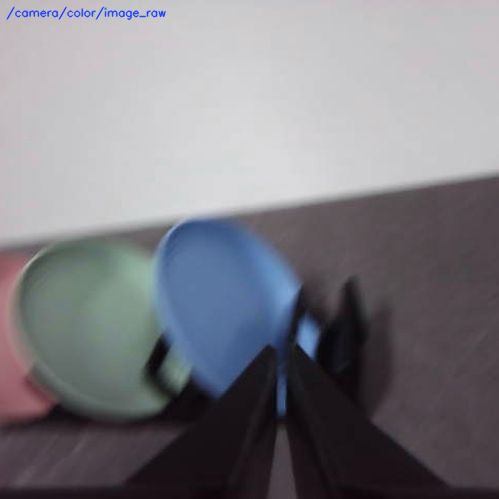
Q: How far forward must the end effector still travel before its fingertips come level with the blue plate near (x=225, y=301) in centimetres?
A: About 28.8 centimeters along the axis.
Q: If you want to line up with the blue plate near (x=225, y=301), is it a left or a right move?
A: Should be left.
